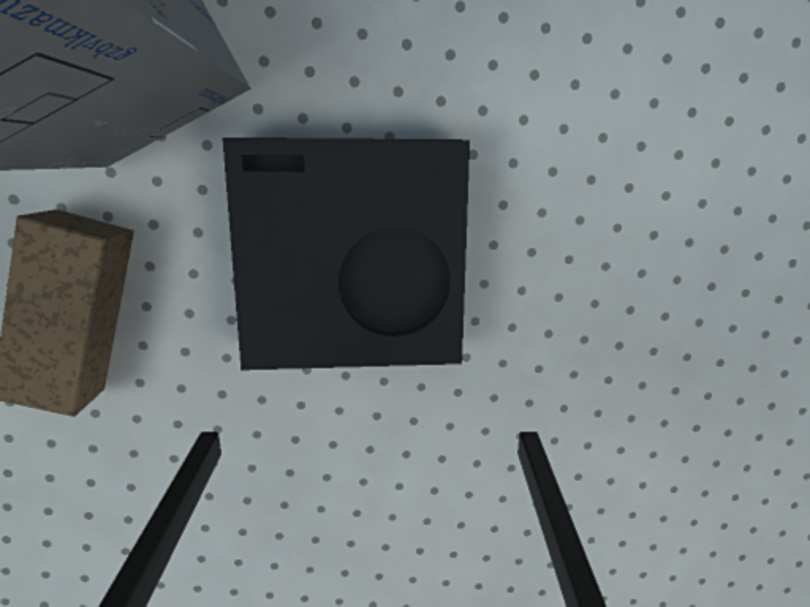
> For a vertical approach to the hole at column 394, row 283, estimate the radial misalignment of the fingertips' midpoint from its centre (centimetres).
4.1 cm
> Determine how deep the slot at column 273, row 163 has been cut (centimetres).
0.7 cm
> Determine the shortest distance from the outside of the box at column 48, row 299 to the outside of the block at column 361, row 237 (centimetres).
4.3 cm
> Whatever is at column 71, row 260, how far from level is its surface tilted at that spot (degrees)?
0°
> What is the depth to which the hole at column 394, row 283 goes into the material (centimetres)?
0.6 cm
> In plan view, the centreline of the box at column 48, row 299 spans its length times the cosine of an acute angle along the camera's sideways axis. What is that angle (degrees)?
73°
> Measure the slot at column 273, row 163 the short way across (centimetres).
0.6 cm
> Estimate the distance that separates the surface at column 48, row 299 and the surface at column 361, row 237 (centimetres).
11.6 cm
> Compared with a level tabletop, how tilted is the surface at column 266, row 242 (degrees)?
0°
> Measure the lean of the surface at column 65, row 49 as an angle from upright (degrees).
0°
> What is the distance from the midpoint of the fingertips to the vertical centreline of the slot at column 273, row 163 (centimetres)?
9.0 cm
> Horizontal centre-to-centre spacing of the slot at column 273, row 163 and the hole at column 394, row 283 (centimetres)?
6.3 cm
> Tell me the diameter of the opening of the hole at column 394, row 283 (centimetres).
4.4 cm
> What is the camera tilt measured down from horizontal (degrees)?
74°
